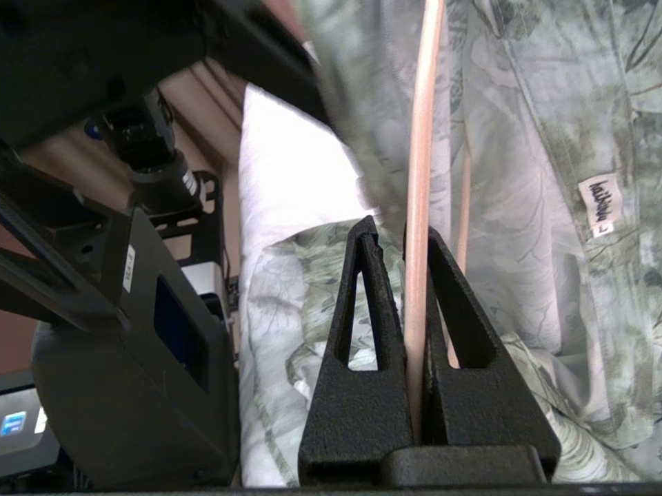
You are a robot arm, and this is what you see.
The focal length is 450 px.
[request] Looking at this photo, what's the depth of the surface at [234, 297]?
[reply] 64.9 centimeters
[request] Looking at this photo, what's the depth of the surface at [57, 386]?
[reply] 32.2 centimeters
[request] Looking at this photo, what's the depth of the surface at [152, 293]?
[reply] 37.5 centimeters
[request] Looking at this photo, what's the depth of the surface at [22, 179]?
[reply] 31.9 centimeters
